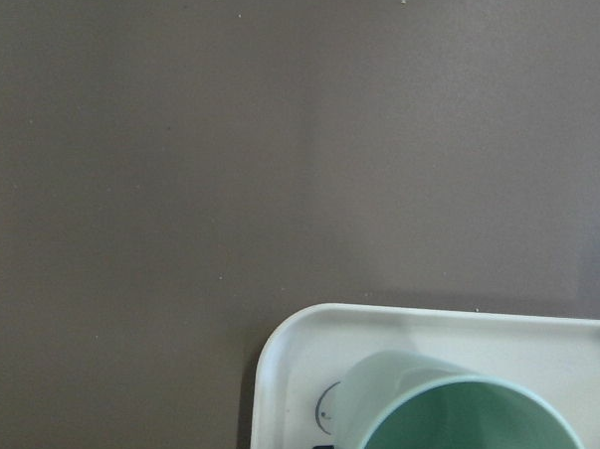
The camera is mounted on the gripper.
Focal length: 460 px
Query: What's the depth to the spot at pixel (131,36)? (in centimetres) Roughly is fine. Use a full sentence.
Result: The spot at pixel (131,36) is at a depth of 23 cm.
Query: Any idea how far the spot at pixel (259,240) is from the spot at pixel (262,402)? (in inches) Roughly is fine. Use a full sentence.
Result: The segment joining the spot at pixel (259,240) and the spot at pixel (262,402) has a length of 3 in.
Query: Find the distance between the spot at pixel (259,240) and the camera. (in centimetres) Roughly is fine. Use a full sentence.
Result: In this image, the depth of the spot at pixel (259,240) is roughly 23 cm.
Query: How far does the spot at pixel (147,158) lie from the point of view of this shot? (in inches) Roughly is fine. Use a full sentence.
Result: Looking through the camera, the spot at pixel (147,158) is about 9 in away.
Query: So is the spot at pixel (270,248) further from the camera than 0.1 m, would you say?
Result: Yep.
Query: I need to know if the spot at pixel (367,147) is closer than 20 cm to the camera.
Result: Nope.
